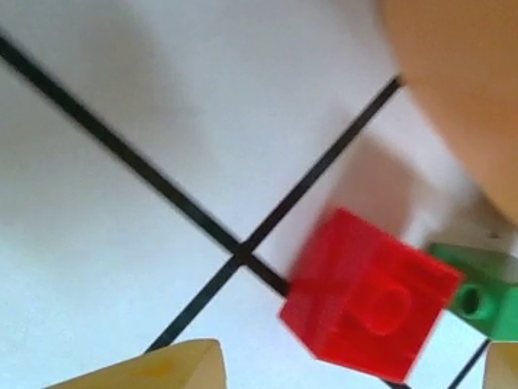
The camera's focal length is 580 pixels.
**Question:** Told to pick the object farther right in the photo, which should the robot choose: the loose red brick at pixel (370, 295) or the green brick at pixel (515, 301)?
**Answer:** the green brick

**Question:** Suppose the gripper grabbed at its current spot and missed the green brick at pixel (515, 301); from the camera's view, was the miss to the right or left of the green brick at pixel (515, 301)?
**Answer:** left

